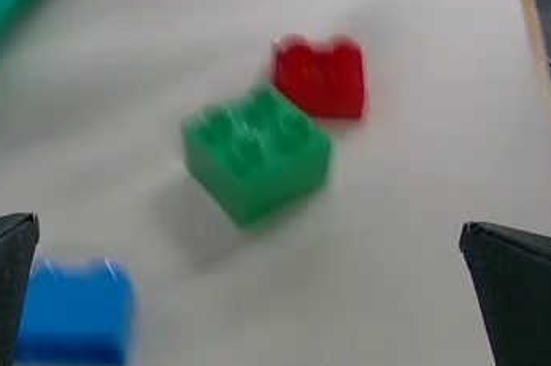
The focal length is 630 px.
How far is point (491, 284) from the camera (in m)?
0.093
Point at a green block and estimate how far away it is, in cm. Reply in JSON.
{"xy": [258, 154], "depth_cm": 17.9}
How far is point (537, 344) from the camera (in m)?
0.080
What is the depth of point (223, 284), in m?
0.171
